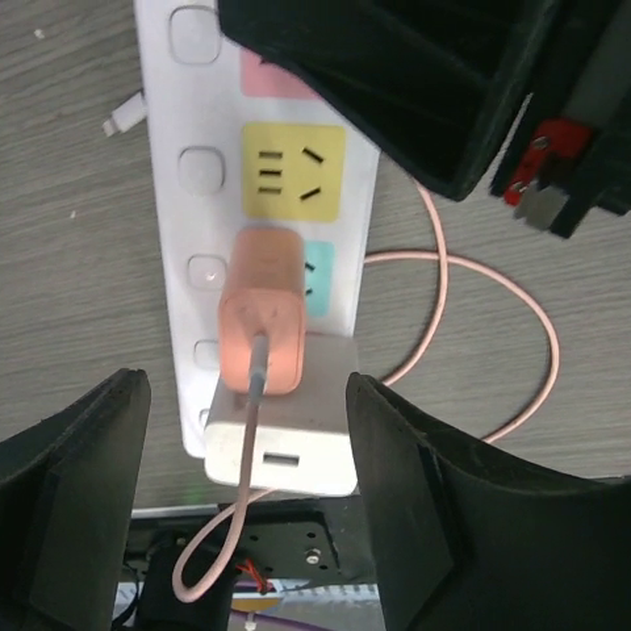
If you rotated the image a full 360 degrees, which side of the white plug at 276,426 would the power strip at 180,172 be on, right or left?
left

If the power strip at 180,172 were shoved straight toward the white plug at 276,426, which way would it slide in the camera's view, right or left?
right

